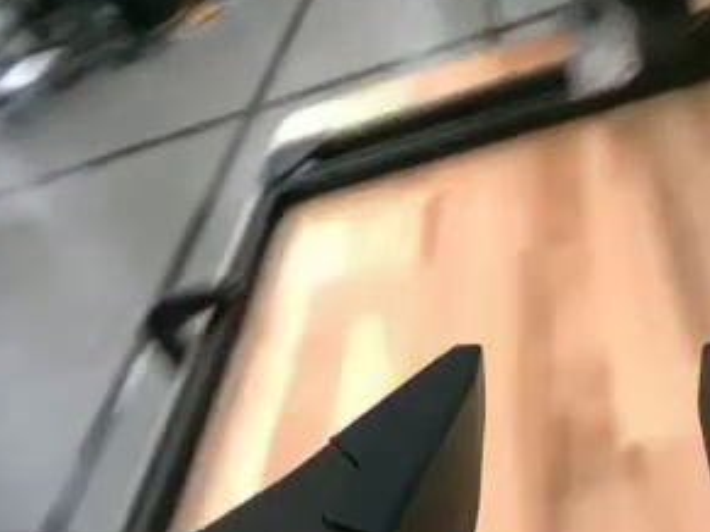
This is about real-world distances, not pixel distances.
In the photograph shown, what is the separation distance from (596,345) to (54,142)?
12.841 ft

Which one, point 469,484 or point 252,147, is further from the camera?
point 252,147

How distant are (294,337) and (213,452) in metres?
0.10

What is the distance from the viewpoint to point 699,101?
0.57 meters

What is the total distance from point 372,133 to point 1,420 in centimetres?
200.8

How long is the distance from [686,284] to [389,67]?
9.064ft

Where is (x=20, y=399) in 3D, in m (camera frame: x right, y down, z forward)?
(-0.904, 0.366, 2.449)

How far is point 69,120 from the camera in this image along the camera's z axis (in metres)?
4.18

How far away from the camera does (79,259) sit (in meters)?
2.96

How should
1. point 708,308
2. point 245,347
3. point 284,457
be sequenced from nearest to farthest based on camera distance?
point 708,308
point 284,457
point 245,347

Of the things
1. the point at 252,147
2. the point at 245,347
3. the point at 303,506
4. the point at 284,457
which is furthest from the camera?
the point at 252,147

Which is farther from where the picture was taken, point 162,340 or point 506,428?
point 162,340

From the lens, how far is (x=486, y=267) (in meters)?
0.55

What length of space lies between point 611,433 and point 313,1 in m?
3.98

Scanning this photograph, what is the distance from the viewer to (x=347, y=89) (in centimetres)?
312.0

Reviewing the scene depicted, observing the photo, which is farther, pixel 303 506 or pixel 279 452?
pixel 279 452

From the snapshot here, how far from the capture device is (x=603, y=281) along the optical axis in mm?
482

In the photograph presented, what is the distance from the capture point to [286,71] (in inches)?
137.94

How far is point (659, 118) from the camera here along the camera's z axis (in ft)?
1.90

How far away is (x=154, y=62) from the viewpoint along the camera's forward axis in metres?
4.33

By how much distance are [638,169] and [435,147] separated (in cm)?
18.7

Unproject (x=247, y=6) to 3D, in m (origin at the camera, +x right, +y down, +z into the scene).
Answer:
(-0.562, -1.411, 4.442)

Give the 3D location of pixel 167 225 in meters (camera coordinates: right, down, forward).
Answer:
(-0.617, -0.141, 2.878)
